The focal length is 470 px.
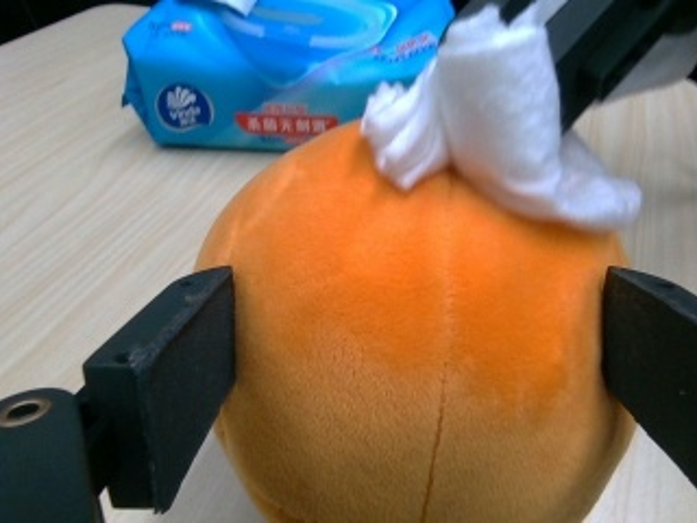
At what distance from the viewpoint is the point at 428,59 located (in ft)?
0.833

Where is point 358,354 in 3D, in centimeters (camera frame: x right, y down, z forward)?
(0.2, 1.5, 7.8)

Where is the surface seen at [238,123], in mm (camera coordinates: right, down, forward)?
(-65, -83, 286)

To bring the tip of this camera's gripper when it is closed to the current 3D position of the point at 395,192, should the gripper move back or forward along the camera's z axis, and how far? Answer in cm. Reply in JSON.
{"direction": "back", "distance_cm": 3.0}

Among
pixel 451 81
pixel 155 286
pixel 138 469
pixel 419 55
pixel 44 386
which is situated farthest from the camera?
pixel 419 55

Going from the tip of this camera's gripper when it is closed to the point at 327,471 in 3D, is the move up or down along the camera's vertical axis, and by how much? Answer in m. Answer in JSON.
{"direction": "down", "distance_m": 0.026}

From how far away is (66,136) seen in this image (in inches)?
13.12

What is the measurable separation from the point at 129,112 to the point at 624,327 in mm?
363

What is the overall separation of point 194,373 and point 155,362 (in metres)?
0.011

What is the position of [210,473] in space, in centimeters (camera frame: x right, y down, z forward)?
(-4.8, 7.4, 16.6)

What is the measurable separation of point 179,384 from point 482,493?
0.163 feet

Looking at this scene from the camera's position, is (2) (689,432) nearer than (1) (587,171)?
Yes

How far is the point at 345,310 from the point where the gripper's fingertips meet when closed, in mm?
37

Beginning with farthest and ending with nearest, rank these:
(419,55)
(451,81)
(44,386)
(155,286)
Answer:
(419,55) > (155,286) > (44,386) > (451,81)

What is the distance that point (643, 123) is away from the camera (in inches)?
12.41

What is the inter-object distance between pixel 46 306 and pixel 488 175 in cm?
21.6

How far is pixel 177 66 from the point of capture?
0.891 ft

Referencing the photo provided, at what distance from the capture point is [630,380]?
0.080m

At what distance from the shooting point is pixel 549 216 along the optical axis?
0.265 ft

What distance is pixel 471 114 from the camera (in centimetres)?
8.5

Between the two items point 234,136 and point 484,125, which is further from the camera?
point 234,136

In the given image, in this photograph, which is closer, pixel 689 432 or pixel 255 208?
pixel 689 432

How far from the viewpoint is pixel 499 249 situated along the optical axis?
0.260ft

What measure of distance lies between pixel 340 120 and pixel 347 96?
15 millimetres

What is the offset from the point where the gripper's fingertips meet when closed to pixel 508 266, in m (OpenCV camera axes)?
(0.011, -0.007, -0.034)

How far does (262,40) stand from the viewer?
0.272 metres

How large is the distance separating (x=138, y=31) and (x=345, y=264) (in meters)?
0.267
